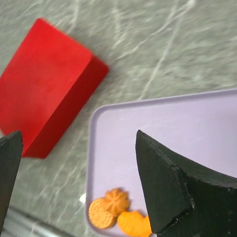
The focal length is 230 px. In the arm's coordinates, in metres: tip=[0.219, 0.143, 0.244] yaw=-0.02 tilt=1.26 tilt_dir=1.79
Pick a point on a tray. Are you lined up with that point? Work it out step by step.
Tray: at (185, 128)
Where the gripper would land if lowered straight down: (177, 161)
Gap right in the picture ≈ 0.016 m
Gap up in the picture ≈ 0.048 m
Picture right, in the arm's axes = (cos(yaw), sin(yaw)) = (cos(-0.02), sin(-0.02)) = (1.000, -0.020)
Picture up, in the arm's axes = (-sin(yaw), cos(yaw)) = (0.020, 1.000)
Move = gap right * picture right + gap up * picture up = 0.016 * (1.000, -0.020) + 0.048 * (0.020, 1.000) = (0.017, 0.048) m
New position = tip + move = (0.219, 0.143) + (0.017, 0.048) = (0.236, 0.191) m
Distance to move = sqrt(0.017^2 + 0.048^2) = 0.051 m
Lined up (within 0.02 m)? 0.051 >= 0.02, so no
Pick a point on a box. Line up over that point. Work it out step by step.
Box: at (41, 83)
Where the gripper would land if lowered straight down: (177, 161)
Gap right in the picture ≈ -0.225 m
Gap up in the picture ≈ 0.159 m
Picture right, in the arm's axes = (cos(yaw), sin(yaw)) = (cos(-0.02), sin(-0.02)) = (1.000, -0.020)
Picture up, in the arm's axes = (-sin(yaw), cos(yaw)) = (0.020, 1.000)
Move = gap right * picture right + gap up * picture up = -0.225 * (1.000, -0.020) + 0.159 * (0.020, 1.000) = (-0.222, 0.164) m
New position = tip + move = (0.219, 0.143) + (-0.222, 0.164) = (-0.003, 0.307) m
Distance to move = sqrt((-0.222)^2 + 0.164^2) = 0.276 m
Already lined up (within 0.02 m)? 0.276 >= 0.02, so no
